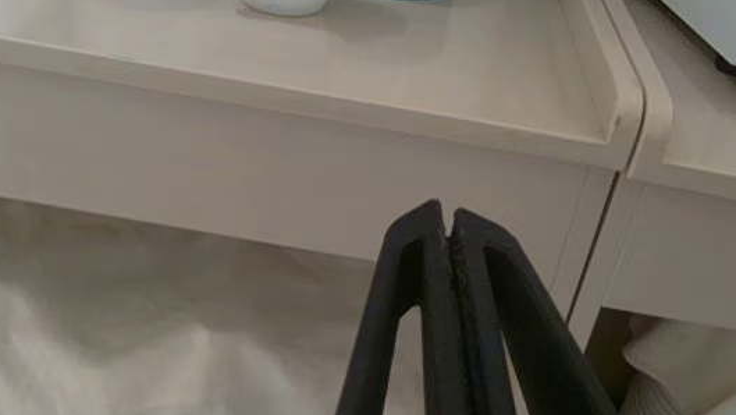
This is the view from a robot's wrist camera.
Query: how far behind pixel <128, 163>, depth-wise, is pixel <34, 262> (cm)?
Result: The gap is 24.7 cm.
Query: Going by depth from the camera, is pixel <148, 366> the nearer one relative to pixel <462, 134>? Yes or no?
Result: No
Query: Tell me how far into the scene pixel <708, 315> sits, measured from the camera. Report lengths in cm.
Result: Close to 54.7 cm.
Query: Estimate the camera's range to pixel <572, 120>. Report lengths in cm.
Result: It's about 51.2 cm away.
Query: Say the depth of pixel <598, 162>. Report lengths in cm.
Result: It's 49.9 cm away.
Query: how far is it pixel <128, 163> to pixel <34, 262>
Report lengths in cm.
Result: They're about 29.7 cm apart.
